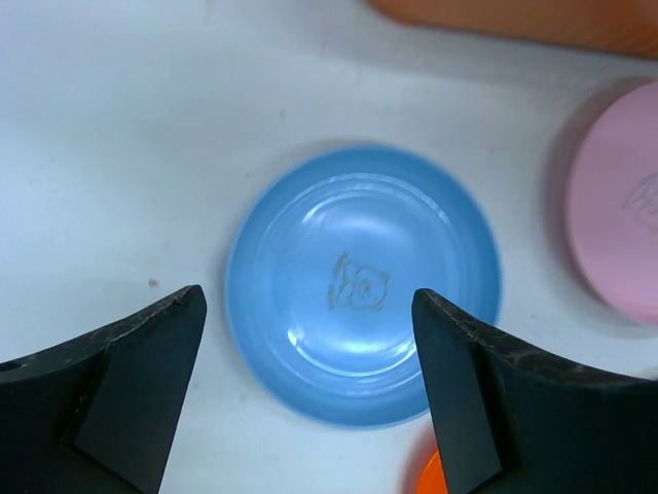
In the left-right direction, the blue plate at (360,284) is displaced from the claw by 3 centimetres right.
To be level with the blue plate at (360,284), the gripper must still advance 9 centimetres.
